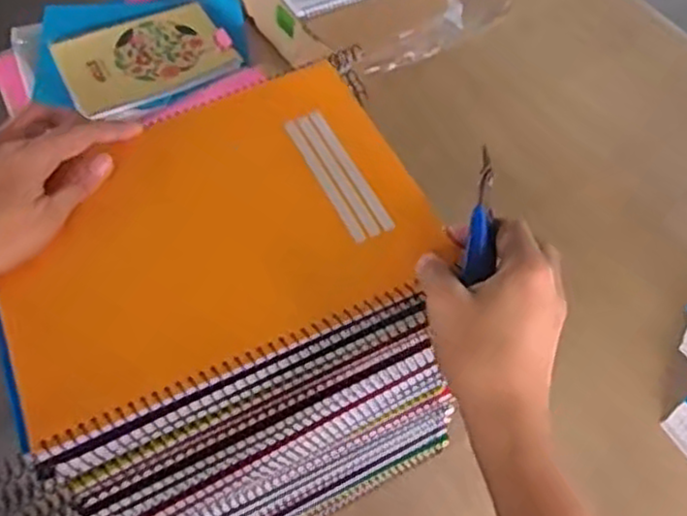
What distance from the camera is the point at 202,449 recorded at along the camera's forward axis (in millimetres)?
420

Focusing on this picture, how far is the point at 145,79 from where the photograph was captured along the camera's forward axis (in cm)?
100.7

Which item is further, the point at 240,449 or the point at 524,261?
the point at 240,449

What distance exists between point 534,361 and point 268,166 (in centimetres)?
22.1

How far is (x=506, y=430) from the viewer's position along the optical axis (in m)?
0.324

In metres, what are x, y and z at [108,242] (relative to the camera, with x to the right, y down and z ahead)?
(-0.140, -0.009, 0.438)

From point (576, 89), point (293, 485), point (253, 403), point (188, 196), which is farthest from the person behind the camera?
point (576, 89)

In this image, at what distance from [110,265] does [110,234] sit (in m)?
0.020

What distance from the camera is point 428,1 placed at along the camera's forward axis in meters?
0.995

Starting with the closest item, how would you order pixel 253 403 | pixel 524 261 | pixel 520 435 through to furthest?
1. pixel 520 435
2. pixel 524 261
3. pixel 253 403

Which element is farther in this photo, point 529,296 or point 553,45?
point 553,45

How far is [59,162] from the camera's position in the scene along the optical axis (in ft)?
1.462

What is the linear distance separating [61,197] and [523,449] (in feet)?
0.988

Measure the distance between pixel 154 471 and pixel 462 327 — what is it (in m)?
0.197

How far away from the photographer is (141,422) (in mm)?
376

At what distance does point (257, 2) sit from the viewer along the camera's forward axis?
106.0 centimetres

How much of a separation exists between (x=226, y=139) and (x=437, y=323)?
0.210m

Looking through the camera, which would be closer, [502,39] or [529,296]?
[529,296]

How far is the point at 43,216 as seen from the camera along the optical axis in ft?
1.389

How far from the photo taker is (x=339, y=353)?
1.361 ft

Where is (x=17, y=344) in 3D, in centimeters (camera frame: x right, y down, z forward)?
(-17.4, 4.7, 39.7)

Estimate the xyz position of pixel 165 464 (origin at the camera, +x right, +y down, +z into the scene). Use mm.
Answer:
(-100, 116, 413)

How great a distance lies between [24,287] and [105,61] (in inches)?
27.19
